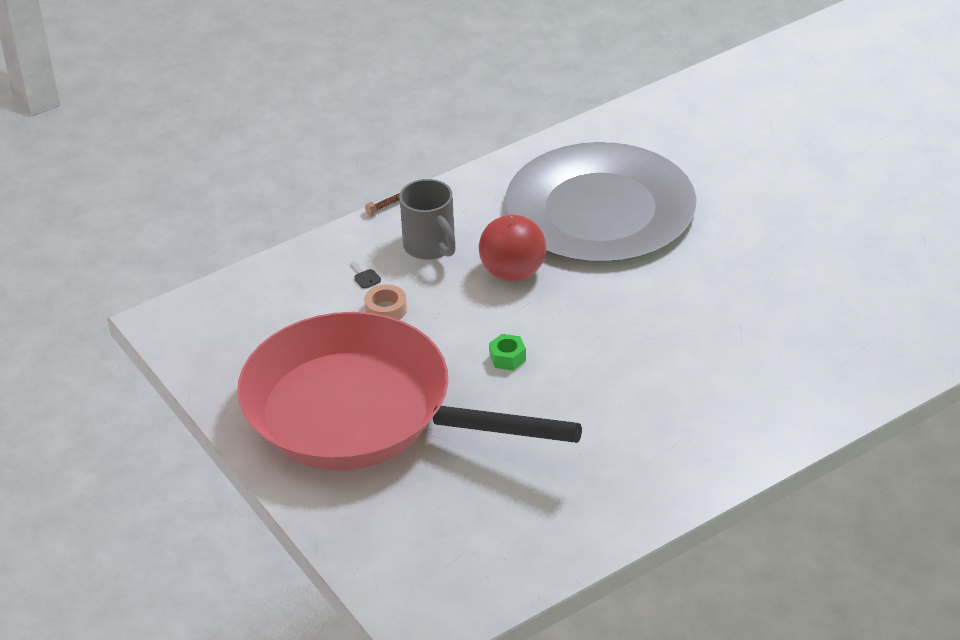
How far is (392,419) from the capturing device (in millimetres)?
2315

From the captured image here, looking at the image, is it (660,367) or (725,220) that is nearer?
(660,367)

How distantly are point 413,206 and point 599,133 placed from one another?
31.4 centimetres

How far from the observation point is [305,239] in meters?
2.569

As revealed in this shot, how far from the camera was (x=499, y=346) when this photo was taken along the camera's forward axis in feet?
7.838

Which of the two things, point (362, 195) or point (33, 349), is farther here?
point (362, 195)

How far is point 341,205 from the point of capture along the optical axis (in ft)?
12.325

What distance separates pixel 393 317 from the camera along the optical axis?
2.440m

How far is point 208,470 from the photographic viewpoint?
3.256 metres

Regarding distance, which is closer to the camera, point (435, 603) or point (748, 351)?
point (435, 603)

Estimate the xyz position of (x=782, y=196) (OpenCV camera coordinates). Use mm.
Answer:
(387, -158, 2603)

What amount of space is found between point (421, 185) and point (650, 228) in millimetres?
292

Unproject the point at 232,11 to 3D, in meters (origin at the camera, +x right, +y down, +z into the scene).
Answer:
(-0.519, -0.646, 4.258)

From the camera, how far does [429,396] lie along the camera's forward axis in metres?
2.332

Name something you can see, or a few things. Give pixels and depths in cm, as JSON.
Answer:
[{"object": "key", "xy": [365, 277], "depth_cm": 250.5}]

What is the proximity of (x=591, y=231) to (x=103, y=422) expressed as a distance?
1.132 meters

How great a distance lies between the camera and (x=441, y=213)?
2491 millimetres

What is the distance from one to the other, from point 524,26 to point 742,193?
1.649 m
